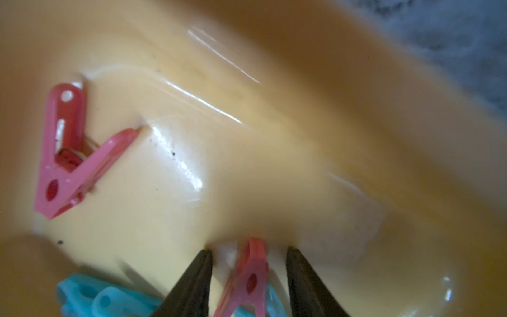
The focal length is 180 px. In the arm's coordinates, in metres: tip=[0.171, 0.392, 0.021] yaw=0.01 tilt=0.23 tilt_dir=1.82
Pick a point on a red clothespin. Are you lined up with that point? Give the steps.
Red clothespin: pixel (252, 279)
Going straight down, the gripper lands at: (251, 259)
Offset right in the picture ≈ 0.001 m
Offset up in the picture ≈ -0.002 m
Picture right, in the arm's axes = (cos(yaw), sin(yaw)) = (cos(0.01), sin(0.01)) = (1.000, 0.010)
Picture up, in the arm's axes = (-sin(yaw), cos(yaw)) = (-0.010, 1.000)
Move = offset right × picture right + offset up × picture up = 0.001 × (1.000, 0.010) + (-0.002) × (-0.010, 1.000) = (0.001, -0.002) m
Target = tip + move = (0.171, 0.392) + (0.001, -0.002) = (0.172, 0.390) m
Distance to move = √(0.001² + (-0.002)²) = 0.002 m
Lined up (within 0.02 m)? 0.002 < 0.02, so yes
